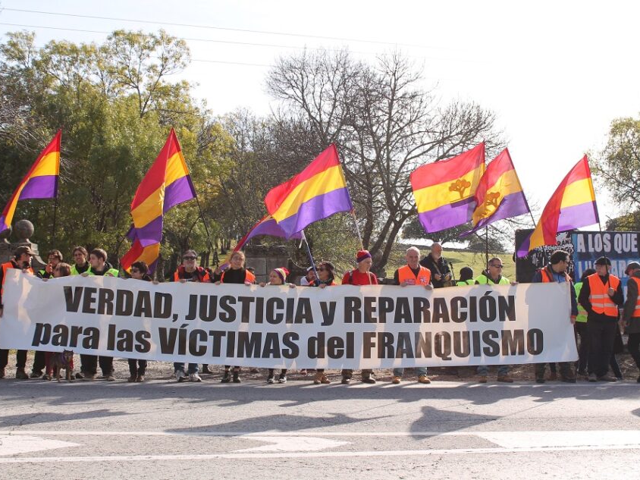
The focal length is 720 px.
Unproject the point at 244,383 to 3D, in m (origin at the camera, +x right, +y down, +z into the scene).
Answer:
(-1.06, 2.02, 10.24)

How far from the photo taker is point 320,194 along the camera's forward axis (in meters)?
11.0

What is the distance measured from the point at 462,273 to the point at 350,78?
19.9 m

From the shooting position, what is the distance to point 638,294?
11.0m

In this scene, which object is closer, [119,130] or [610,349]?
[610,349]

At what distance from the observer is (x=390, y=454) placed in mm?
5898

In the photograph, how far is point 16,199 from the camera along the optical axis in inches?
444

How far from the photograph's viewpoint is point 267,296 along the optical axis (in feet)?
34.1

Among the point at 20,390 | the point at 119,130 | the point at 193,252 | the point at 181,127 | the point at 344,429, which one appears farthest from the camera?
the point at 181,127

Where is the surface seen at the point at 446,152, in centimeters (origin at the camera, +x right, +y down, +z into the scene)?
(524, -365, 2997)

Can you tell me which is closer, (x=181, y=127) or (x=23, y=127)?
(x=23, y=127)

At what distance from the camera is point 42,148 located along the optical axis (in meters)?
19.9

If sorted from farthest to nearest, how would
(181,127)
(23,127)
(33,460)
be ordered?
(181,127)
(23,127)
(33,460)

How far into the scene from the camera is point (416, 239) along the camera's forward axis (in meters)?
42.5

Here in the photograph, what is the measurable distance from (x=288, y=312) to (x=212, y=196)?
42.6 metres

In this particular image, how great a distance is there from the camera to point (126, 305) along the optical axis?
10.4 m

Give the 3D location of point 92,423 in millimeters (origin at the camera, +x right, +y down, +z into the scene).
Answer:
(-2212, 1788, 7088)

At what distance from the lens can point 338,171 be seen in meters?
11.0

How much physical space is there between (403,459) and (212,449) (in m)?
1.58

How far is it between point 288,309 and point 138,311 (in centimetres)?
213

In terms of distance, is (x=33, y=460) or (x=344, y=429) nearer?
(x=33, y=460)

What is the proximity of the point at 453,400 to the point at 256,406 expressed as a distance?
236cm

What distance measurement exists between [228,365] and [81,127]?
2152cm
